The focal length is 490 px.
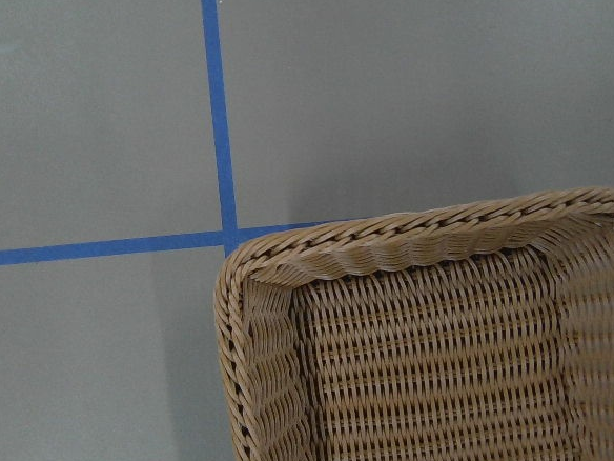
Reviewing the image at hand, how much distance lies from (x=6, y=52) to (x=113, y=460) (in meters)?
0.288

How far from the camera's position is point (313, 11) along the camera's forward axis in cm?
33.3

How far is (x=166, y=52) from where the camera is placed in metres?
0.335

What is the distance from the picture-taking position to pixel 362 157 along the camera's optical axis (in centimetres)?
33.1

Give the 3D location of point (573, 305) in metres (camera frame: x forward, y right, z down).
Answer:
(0.300, 0.166, 0.047)

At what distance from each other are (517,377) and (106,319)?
274 mm

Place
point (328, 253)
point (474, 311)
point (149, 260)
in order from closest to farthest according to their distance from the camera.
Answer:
1. point (328, 253)
2. point (474, 311)
3. point (149, 260)

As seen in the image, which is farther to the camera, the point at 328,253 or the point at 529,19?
the point at 529,19

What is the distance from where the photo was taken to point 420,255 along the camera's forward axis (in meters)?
0.294

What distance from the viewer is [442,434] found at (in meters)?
0.311

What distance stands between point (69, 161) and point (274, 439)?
0.745 ft

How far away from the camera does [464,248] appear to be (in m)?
0.295

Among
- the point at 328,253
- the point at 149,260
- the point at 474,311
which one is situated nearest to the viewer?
the point at 328,253

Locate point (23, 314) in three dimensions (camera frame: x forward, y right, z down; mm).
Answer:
(334, -192, 57)

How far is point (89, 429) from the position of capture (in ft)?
1.087

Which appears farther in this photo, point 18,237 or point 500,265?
point 18,237

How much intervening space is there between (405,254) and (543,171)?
0.393 feet

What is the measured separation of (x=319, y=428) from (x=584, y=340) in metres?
0.175

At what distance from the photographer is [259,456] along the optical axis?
26.4cm

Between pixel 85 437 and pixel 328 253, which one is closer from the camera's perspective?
pixel 328 253

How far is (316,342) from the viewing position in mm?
316

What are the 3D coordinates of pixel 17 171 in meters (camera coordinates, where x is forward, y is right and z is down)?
(0.337, -0.198, -0.041)

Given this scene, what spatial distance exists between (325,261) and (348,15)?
172 mm
